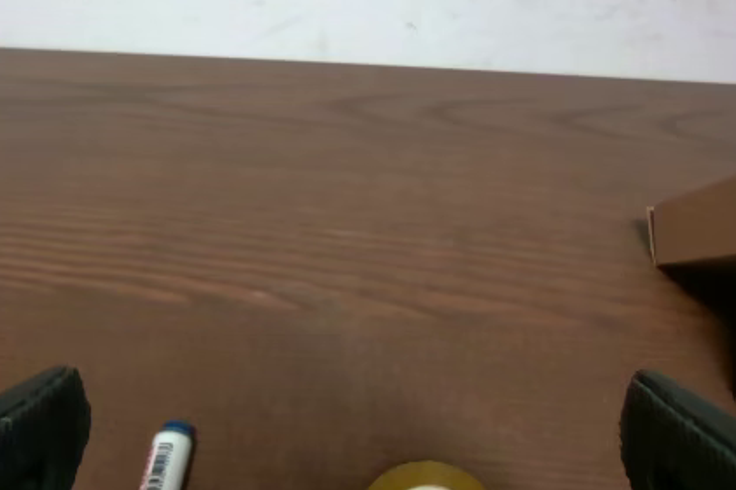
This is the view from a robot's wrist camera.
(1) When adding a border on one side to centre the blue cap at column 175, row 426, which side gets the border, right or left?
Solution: left
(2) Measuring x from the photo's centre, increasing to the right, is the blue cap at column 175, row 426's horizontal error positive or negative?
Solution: negative
